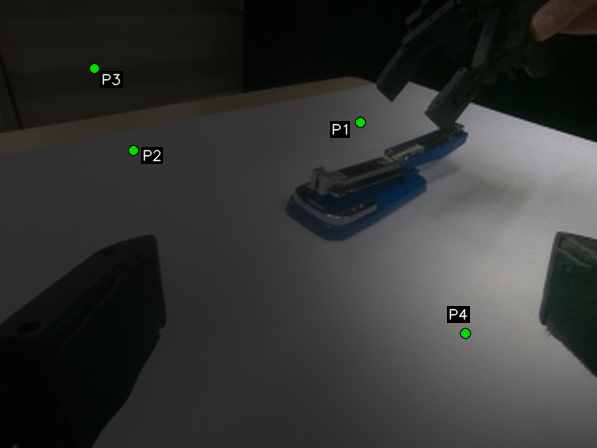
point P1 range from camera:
502 mm
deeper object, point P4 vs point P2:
point P2
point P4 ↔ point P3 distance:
1490 mm
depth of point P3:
1362 mm
